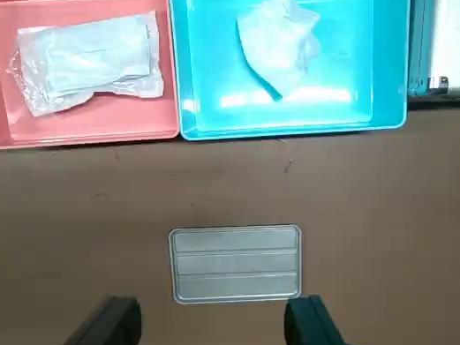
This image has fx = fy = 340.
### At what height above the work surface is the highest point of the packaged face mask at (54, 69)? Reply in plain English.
Measured up from the work surface, the highest point of the packaged face mask at (54, 69) is at 4cm.

